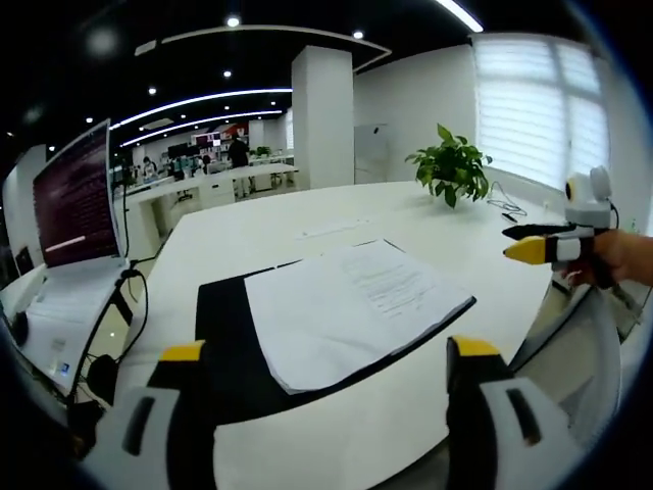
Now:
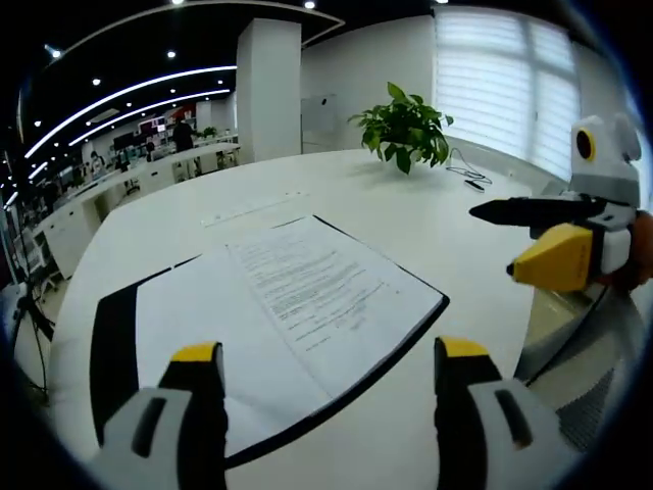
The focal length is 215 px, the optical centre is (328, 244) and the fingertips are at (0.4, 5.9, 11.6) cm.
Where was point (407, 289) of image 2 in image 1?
[450, 290]
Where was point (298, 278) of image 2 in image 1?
[380, 279]
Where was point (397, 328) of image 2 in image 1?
[443, 310]
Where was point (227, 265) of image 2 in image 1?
[328, 268]
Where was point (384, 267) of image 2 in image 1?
[436, 276]
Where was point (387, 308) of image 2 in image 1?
[437, 299]
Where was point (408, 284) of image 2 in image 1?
[451, 287]
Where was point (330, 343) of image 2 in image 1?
[403, 315]
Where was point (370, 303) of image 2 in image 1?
[427, 295]
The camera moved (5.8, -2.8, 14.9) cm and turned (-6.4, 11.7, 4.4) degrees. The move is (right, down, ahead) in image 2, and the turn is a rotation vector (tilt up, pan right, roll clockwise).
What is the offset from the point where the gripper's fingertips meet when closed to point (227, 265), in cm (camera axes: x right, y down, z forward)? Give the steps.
In image 1: (328, 268)
Lens distortion: too large to triangulate
Depth: about 29.5 cm
Right of the camera: about -15.2 cm
Down from the camera: about 3.2 cm
From the fingertips = (right, down, depth) - fingertips = (-15.2, 3.2, 29.5) - (0.4, 5.9, 11.6) = (-15.6, -2.7, 17.9) cm
If I closed now, would that point be between the fingertips? no
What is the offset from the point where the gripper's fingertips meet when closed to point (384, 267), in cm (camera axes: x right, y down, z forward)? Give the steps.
In image 1: (436, 276)
Lens distortion: too large to triangulate
Depth: about 29.1 cm
Right of the camera = (x - centre x) * depth / focal length = (384 - 328) * 29.1 / 215 = 7.6 cm
Down from the camera = (y - centre y) * depth / focal length = (267 - 244) * 29.1 / 215 = 3.1 cm
From the fingertips = (right, down, depth) - fingertips = (7.6, 3.1, 29.1) - (0.4, 5.9, 11.6) = (7.2, -2.8, 17.5) cm
If I closed now, would that point be between the fingertips? no
